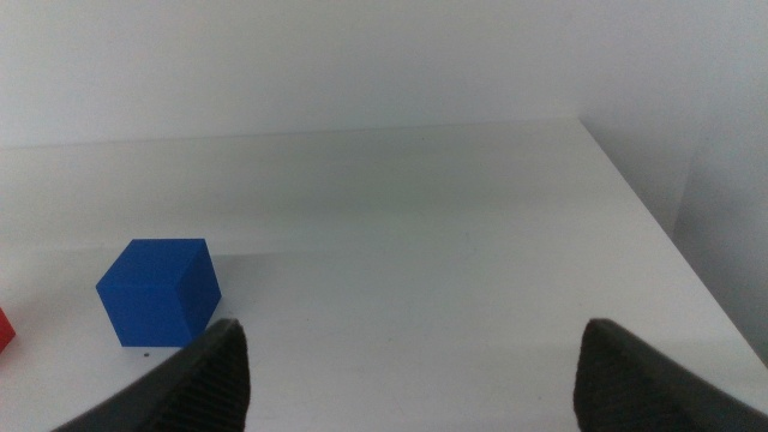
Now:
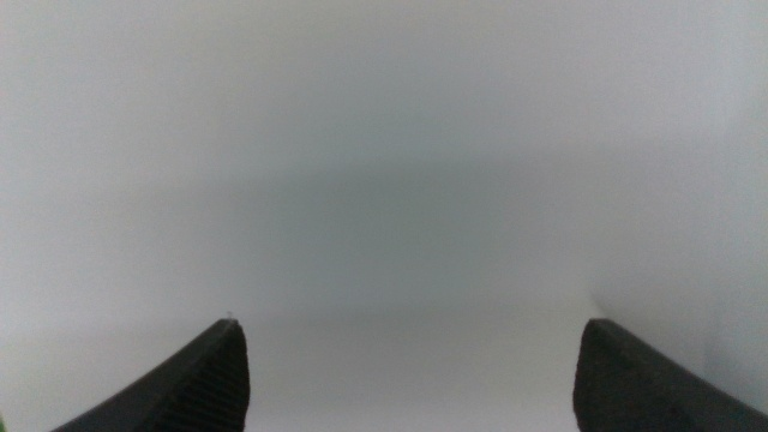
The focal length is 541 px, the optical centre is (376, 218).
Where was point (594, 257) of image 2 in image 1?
[591, 75]
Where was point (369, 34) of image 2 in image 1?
out of view
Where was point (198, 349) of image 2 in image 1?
on the gripper
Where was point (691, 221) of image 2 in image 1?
[699, 35]
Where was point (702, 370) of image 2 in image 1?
[683, 195]
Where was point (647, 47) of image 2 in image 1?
out of view
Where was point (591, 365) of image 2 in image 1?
on the gripper
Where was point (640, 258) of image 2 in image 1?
[639, 77]
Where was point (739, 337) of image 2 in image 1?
[728, 160]
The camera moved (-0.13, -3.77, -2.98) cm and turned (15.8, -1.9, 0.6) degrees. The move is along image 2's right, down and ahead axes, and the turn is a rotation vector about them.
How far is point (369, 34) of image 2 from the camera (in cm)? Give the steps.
Match in image 1: out of view, so can't triangulate
Depth by eye: about 57.8 cm
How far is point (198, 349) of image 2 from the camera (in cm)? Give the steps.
Match in image 1: it moves with the camera, so can't triangulate
Depth by eye: about 10.0 cm
